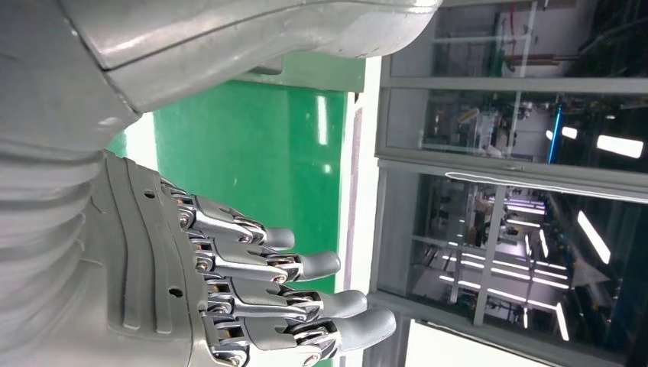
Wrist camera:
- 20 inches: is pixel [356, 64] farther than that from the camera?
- Yes
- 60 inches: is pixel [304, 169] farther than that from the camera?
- No
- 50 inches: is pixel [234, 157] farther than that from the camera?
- No
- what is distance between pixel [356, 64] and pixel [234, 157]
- About 0.421 meters
